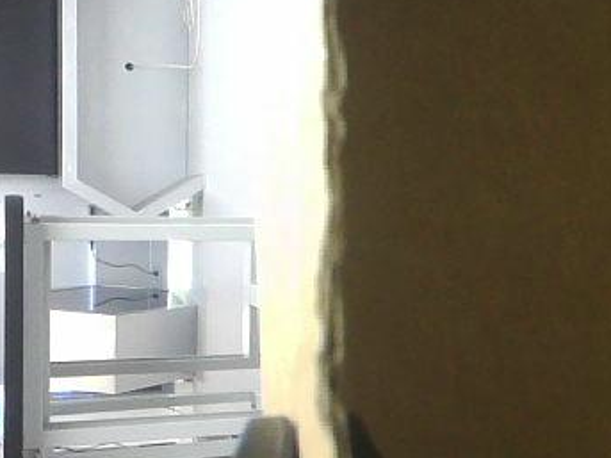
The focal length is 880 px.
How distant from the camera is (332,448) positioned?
0.10m

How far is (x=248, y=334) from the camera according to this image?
3.32 metres

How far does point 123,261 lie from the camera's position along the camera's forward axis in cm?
492.1

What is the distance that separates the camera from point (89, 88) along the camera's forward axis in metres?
4.42

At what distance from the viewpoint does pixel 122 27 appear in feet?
14.62

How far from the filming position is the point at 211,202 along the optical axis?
4.01m

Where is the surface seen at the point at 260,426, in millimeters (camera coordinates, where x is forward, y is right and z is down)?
(110, -6, 25)

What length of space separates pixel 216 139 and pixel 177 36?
2.803ft

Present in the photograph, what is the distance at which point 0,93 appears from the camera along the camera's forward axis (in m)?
4.25

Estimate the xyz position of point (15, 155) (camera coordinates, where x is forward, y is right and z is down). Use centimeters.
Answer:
(427.0, -140.4, -35.3)

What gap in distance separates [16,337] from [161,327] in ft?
5.52

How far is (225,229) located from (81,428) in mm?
684

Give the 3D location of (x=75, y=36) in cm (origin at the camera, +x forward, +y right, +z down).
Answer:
(431.2, -111.9, -93.8)

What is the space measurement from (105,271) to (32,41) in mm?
1320

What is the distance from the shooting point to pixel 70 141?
4.22 meters

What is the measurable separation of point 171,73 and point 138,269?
1137 mm

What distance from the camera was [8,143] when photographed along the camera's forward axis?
426.1 centimetres
